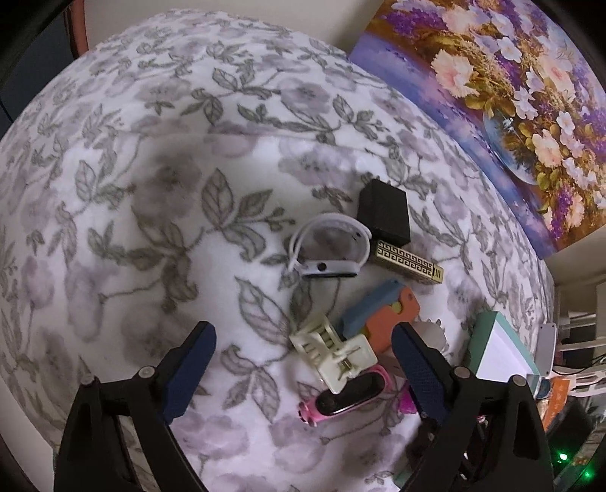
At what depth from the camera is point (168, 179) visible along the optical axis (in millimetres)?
155

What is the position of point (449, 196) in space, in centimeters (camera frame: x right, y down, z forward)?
(17.3, -7.4, 22.6)

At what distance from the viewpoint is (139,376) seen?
62 millimetres

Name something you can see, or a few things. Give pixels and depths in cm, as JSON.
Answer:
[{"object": "gold lighter", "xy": [407, 260], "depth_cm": 17.6}, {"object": "black cube", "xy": [384, 211], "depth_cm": 16.9}, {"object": "cream clip", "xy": [333, 352], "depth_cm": 12.4}, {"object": "pink watch", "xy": [344, 397], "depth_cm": 11.6}, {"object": "white watch", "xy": [329, 249], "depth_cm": 17.9}]

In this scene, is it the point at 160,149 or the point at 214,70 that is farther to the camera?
the point at 214,70

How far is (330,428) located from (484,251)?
27.8cm

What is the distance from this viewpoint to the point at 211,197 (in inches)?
6.40

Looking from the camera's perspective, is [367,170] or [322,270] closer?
[322,270]

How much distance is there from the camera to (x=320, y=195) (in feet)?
0.617

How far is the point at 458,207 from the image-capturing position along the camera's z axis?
9.04 inches

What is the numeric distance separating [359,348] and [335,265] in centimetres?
5.3

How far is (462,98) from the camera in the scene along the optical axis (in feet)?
0.733

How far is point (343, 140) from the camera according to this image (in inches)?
8.27

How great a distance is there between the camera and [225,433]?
0.416 ft

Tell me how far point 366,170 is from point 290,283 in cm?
12.9

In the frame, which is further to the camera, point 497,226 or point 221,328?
point 497,226

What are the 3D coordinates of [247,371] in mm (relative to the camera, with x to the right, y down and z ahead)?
(-37, 76, 143)

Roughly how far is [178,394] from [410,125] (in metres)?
0.356
